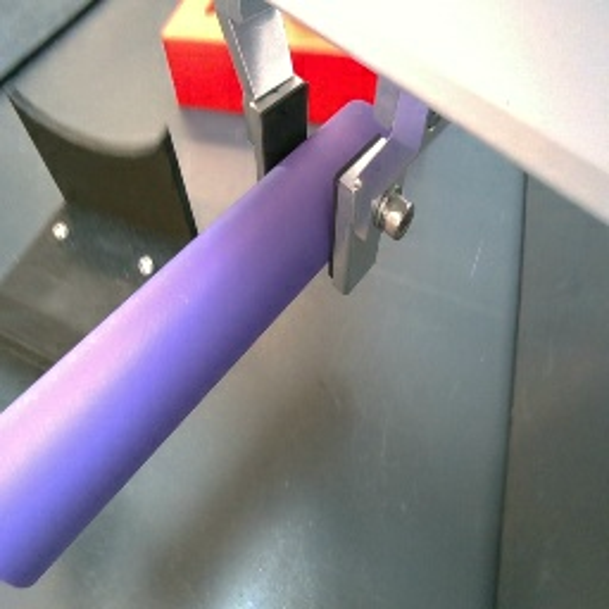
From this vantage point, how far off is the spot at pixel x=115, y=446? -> 3.8 inches
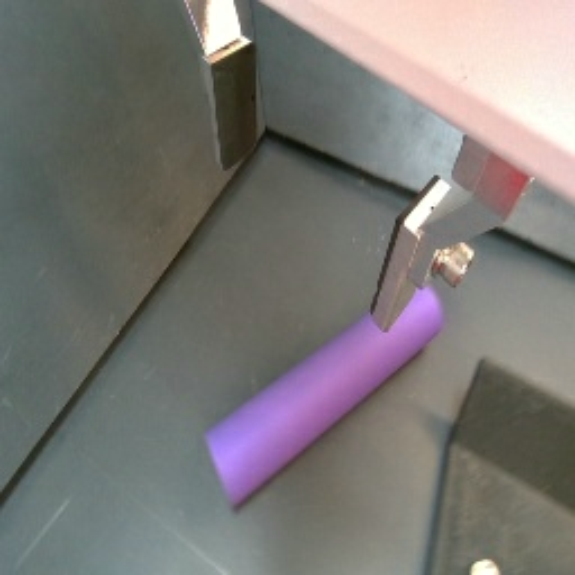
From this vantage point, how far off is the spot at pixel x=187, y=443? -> 8.1 inches
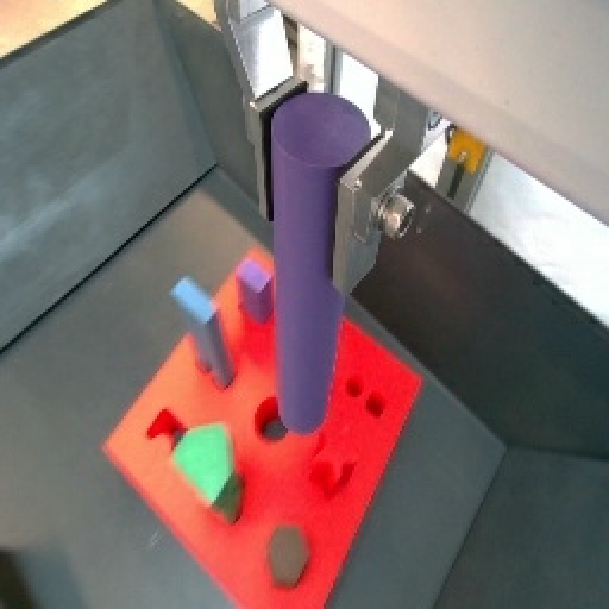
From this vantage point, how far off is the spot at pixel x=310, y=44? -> 17.3 inches
